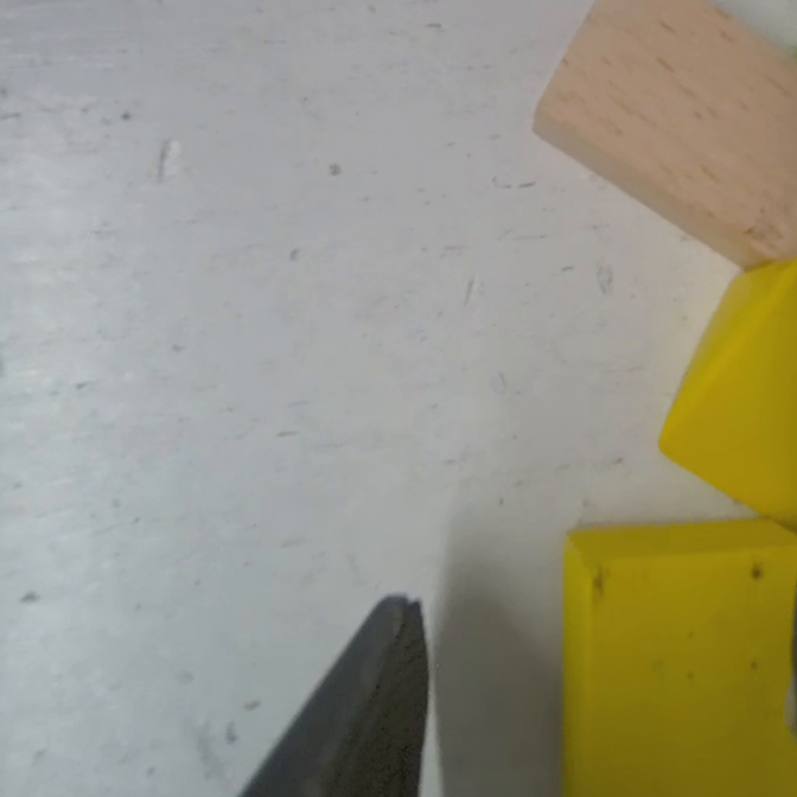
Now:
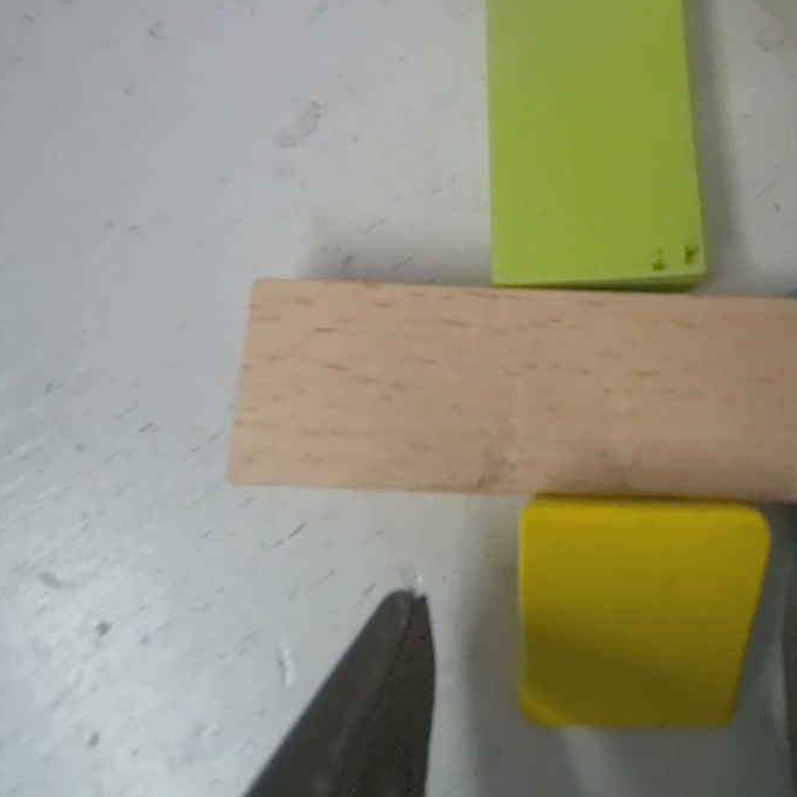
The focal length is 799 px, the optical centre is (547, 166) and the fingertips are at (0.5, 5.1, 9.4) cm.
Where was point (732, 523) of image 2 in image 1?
out of view
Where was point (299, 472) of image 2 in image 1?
[597, 133]
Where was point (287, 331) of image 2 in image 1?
[635, 9]
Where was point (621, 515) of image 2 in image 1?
out of view
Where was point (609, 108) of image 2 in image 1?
out of view
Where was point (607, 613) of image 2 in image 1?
out of view
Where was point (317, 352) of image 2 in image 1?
[653, 42]
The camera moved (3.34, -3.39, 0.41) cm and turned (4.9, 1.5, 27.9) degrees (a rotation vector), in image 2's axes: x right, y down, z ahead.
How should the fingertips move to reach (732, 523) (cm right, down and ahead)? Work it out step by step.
Same point in image 1: out of view, so can't triangulate
Depth by eye ≈ 8.9 cm
Right of the camera ≈ 2.0 cm
Down from the camera ≈ 3.7 cm
Offset = (right, down, depth) − fingertips = (2.0, 3.7, 8.9) − (0.5, 5.1, 9.4) = (1.5, -1.4, -0.5) cm
Between the fingers? maybe
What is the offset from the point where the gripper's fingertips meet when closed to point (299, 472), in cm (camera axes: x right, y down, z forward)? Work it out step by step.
Same point in image 1: (597, 133)
Lens distortion: small
Corrected for the turn = (597, 133) rotated by (-4.9, -1.5, -27.9) degrees = (572, 184)
Disparity in y = 184 − 472 = -288 px
Pixels from centre = 184 − 166 = 18 px
Depth = (focal length × move down − pixels from centre × move ahead) ÷ disparity = (799 × (-3.39) − 18 × 0.41) ÷ (-288) = (-2708.61 − 7.38) ÷ (-288) = -2715.99 ÷ (-288) = 9.4 cm
Right of the camera ≈ -3.0 cm
Down from the camera ≈ 3.4 cm
Offset = (right, down, depth) − fingertips = (-3.0, 3.4, 9.4) − (0.5, 5.1, 9.4) = (-3.5, -1.7, 0.0) cm
Between the fingers? maybe
